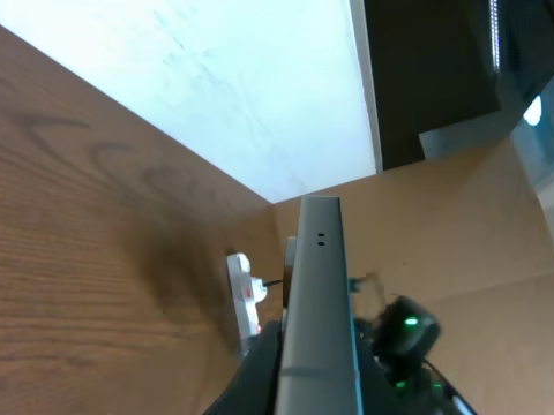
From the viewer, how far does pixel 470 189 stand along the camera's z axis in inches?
40.99

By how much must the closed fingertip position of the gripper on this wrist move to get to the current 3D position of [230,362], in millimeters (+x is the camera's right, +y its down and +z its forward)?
(-92, 249, 598)

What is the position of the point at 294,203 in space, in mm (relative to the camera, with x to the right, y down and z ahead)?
(62, -13, 1234)

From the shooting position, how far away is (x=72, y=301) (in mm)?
402

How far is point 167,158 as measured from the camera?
676 millimetres

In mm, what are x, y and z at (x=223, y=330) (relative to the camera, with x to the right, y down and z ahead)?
(-97, 227, 703)

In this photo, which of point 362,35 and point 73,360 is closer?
point 73,360

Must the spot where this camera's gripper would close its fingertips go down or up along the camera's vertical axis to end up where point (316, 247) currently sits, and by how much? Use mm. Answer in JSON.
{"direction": "up", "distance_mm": 23}

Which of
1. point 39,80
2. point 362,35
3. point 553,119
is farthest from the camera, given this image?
point 553,119

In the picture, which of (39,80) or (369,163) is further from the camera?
(369,163)

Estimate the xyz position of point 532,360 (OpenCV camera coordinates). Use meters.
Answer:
(0.662, 0.397, 0.902)

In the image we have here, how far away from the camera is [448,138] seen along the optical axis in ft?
3.597

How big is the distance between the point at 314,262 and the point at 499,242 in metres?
1.082

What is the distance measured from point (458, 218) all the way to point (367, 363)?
1096 mm

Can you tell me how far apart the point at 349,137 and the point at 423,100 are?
0.657 ft

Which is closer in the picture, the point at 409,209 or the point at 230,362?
the point at 230,362

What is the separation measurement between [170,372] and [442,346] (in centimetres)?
77.5

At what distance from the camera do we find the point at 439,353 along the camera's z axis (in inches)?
38.82

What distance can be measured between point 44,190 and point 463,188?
1.014 metres

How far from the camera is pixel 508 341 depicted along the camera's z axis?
0.932m

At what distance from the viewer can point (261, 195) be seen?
114.4 cm

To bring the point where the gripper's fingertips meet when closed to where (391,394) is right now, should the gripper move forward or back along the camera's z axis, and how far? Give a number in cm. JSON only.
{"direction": "back", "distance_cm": 3.6}

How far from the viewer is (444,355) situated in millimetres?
980

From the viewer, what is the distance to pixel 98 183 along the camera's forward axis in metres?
0.490

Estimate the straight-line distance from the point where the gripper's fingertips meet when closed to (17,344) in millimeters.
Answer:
343

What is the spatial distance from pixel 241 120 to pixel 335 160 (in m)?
0.362

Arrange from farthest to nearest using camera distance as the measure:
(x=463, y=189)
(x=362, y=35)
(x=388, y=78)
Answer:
1. (x=463, y=189)
2. (x=388, y=78)
3. (x=362, y=35)
